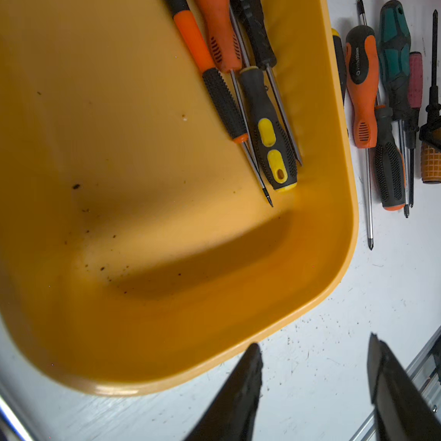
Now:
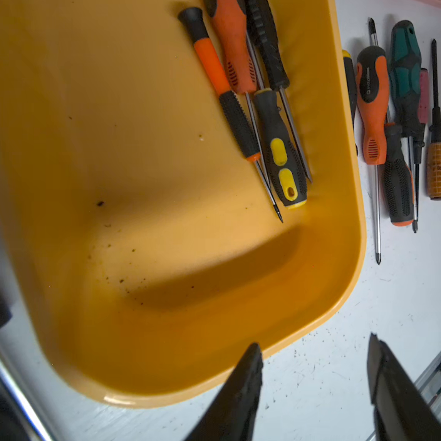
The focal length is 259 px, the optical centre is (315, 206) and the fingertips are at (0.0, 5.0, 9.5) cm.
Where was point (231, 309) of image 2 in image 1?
[220, 296]
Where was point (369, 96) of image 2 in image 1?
[359, 77]
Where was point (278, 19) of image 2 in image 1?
out of view
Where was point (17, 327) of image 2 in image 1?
out of view
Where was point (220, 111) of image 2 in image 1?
[203, 89]
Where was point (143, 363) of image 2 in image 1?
[128, 351]
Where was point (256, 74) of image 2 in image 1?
[241, 51]
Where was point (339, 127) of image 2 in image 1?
[329, 104]
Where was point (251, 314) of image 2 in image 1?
[242, 300]
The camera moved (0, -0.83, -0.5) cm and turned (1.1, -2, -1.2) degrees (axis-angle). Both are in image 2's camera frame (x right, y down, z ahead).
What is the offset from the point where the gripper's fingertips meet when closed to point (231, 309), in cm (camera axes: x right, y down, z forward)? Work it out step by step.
In image 1: (220, 296)
Lens distortion: small
Without the rotation = (220, 296) rotated by (-1.1, 2, 1.2) degrees = (228, 299)
Disparity in y = 299 − 309 = -10 px
Pixels from centre = 299 − 206 = 93 px
Depth = (focal length × move down − pixels from centre × move ahead) / disparity = (259 × (-0.83) − 93 × (-0.5)) / (-10) = (-214.97 − (-46.5)) / (-10) = -168.47 / (-10) = 16.8 cm
Right of the camera ≈ -5.5 cm
Down from the camera ≈ 6.3 cm
Offset = (right, down, depth) − fingertips = (-5.5, 6.3, 16.8) − (0.0, 5.0, 9.5) = (-5.5, 1.3, 7.3) cm
Between the fingers? no
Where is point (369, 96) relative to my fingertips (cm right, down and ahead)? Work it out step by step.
In image 1: (359, 77)
Lens distortion: small, but non-square pixels can throw off triangulation
Estimated depth ≈ 23.5 cm
Right of the camera ≈ 4.9 cm
Down from the camera ≈ -9.3 cm
Offset = (right, down, depth) − fingertips = (4.9, -9.3, 23.5) − (0.0, 5.0, 9.5) = (4.9, -14.3, 14.0) cm
Between the fingers? no
